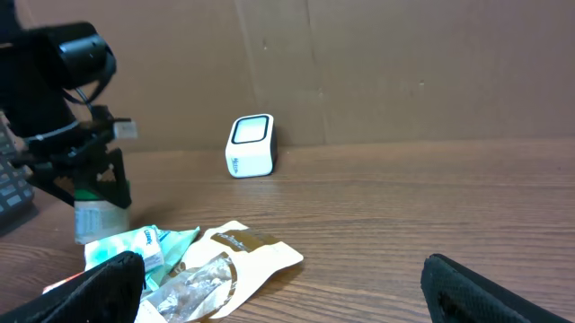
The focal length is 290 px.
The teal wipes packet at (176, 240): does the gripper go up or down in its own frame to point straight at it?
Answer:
Down.
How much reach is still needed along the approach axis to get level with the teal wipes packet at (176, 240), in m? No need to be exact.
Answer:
0.24 m.
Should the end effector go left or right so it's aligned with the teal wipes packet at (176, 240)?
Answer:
Left.
